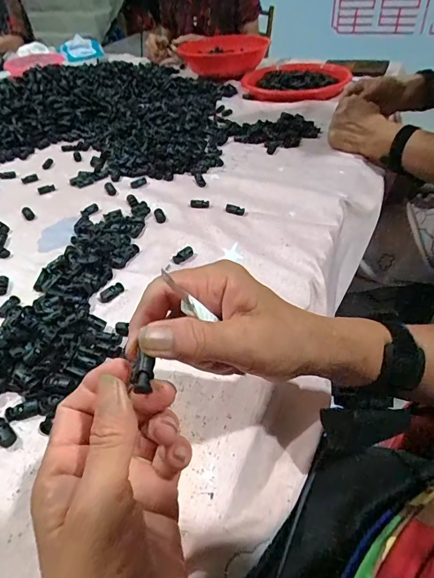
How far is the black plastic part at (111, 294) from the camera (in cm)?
44.7
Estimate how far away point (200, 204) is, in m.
0.575
